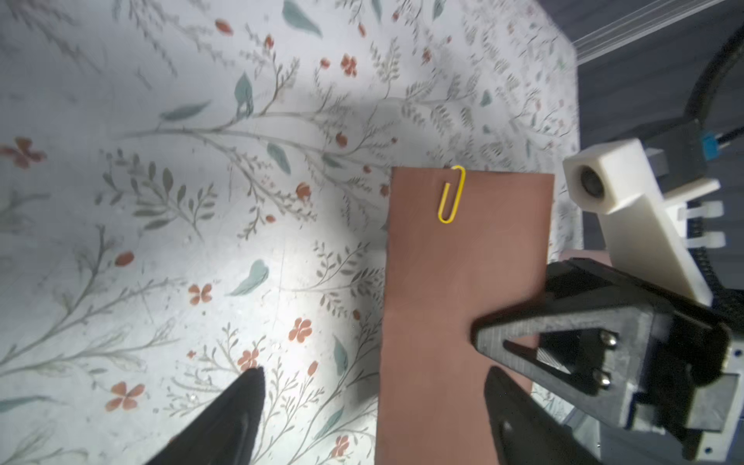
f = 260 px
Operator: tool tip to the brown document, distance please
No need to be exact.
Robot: Around 82 millimeters
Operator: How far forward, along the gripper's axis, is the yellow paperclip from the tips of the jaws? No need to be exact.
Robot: Around 74 millimeters
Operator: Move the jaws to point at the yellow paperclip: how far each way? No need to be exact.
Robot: Right: 47 millimeters; up: 42 millimeters
